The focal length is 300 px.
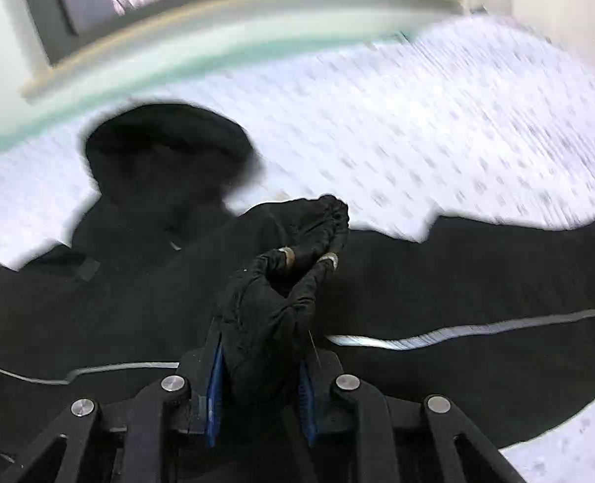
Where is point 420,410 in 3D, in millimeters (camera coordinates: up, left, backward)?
(-46, -35, -69)

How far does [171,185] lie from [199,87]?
415 millimetres

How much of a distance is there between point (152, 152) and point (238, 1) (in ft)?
1.70

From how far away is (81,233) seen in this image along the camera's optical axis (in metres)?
0.31

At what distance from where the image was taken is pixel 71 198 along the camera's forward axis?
474 millimetres

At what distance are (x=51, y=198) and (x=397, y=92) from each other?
752 mm

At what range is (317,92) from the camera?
554 millimetres

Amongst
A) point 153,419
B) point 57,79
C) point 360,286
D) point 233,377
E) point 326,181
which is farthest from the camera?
point 57,79

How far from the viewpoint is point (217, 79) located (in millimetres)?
638

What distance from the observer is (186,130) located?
0.37 meters

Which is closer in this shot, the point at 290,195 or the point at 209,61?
the point at 290,195

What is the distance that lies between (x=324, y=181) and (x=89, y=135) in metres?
0.36

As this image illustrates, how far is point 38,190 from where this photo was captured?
0.51 metres

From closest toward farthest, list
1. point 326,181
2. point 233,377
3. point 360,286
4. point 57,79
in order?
point 233,377 → point 360,286 → point 326,181 → point 57,79

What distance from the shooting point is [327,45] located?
2.096 ft

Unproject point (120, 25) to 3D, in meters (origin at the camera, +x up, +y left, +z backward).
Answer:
(0.635, 0.478, -0.589)

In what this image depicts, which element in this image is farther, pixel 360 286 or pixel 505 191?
pixel 505 191

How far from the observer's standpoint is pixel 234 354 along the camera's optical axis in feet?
0.30

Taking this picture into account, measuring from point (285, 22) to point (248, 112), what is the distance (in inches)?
11.31

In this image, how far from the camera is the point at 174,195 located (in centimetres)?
34.2

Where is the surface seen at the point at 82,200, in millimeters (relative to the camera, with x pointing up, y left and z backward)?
(83, 406, -467)

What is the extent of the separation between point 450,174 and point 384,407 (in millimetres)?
413

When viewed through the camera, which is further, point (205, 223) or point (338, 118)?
point (338, 118)
